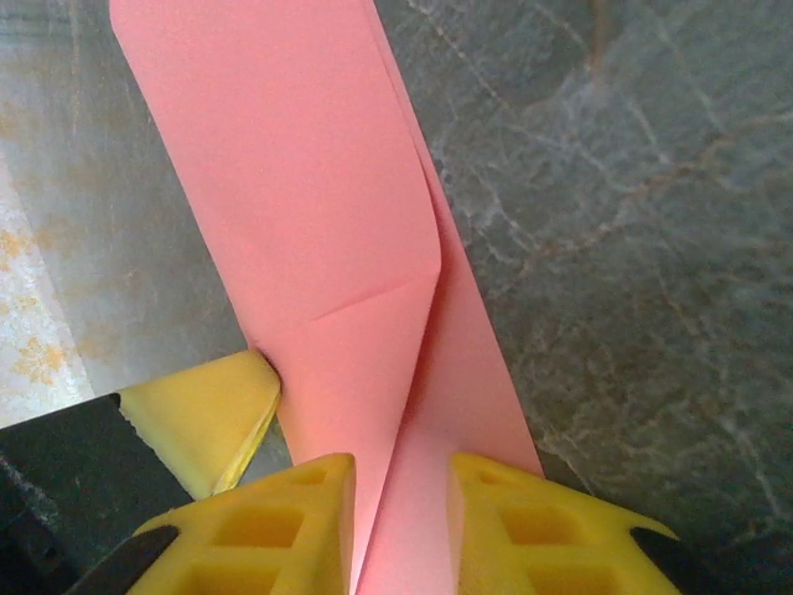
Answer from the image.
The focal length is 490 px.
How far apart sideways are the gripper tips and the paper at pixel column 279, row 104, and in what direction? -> Left by 3 centimetres
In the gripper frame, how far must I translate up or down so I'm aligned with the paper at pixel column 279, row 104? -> Up by 6 centimetres
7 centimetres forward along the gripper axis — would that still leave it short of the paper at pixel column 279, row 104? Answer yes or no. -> No
